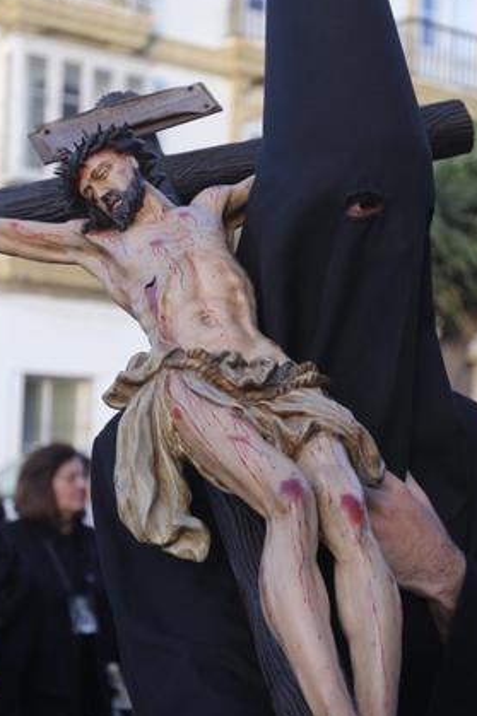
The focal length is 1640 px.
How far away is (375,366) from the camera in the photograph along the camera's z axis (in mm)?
2060

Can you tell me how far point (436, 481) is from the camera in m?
2.24

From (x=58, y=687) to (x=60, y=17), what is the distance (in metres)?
15.5

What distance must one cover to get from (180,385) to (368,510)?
27 centimetres

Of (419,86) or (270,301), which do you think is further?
(419,86)

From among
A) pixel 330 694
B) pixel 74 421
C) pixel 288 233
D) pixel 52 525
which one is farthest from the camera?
pixel 74 421

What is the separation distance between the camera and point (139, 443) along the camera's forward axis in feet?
6.38

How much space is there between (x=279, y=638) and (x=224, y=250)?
1.83 ft

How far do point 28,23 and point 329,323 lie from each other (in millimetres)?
18209

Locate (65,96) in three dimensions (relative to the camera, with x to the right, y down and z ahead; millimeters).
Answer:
(-2115, -3208, 20197)

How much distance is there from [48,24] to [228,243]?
18.1 meters

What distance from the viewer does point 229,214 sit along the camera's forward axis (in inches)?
89.7

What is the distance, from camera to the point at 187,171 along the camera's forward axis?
2.62 meters

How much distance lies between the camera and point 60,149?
7.96ft

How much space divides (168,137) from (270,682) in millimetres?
17420

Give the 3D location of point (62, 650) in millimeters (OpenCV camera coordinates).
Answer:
(-582, 966, 5425)

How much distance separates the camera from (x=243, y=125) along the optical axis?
21793mm

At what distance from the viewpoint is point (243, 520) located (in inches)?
75.1

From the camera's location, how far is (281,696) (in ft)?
5.92

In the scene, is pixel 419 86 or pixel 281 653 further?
pixel 419 86

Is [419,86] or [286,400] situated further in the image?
[419,86]

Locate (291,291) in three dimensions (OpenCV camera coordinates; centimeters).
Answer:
(7, -9, 210)

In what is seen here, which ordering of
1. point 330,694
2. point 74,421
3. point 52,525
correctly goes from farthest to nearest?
point 74,421 > point 52,525 > point 330,694
